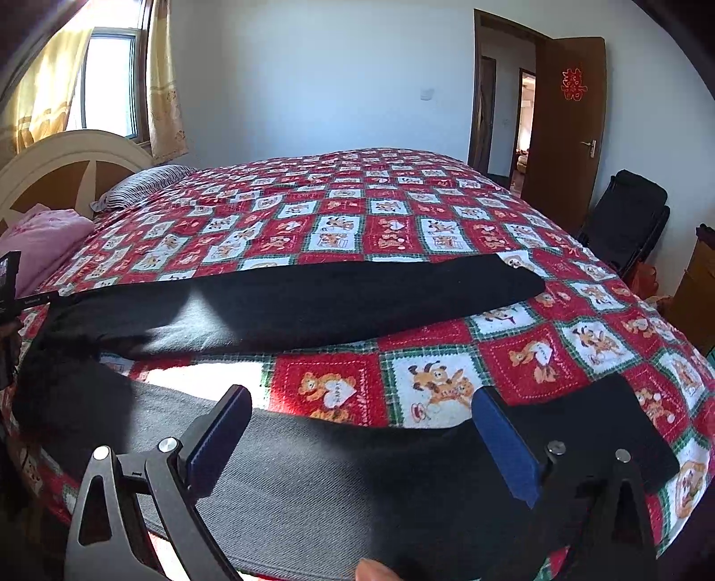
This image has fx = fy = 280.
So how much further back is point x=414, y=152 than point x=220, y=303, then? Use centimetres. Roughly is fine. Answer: 93
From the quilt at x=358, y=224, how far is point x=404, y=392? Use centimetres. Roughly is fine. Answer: 36
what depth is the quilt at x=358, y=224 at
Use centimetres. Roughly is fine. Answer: 50
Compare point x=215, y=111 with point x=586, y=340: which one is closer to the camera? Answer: point x=586, y=340
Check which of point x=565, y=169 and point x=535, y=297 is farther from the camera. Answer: point x=565, y=169
